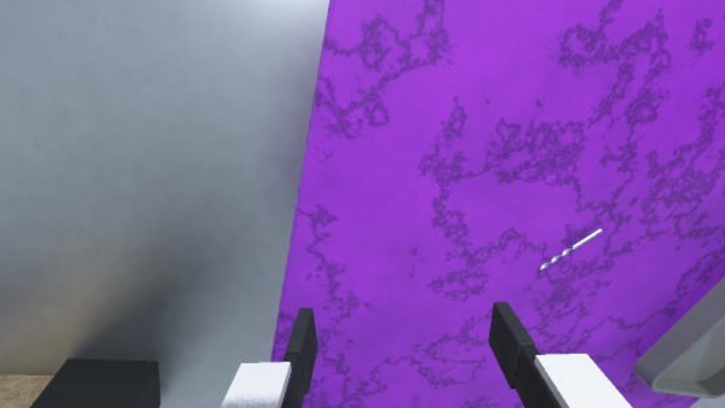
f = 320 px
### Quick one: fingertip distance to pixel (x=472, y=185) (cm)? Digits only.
13.7

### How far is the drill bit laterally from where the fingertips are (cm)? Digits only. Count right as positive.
+15.9

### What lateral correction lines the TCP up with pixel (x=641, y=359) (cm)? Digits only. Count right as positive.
+31.3

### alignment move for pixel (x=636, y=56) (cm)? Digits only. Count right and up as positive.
+15.5, +10.8

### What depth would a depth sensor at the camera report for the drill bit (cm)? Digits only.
27.1

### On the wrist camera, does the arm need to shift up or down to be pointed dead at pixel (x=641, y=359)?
down

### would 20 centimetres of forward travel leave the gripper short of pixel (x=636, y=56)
no

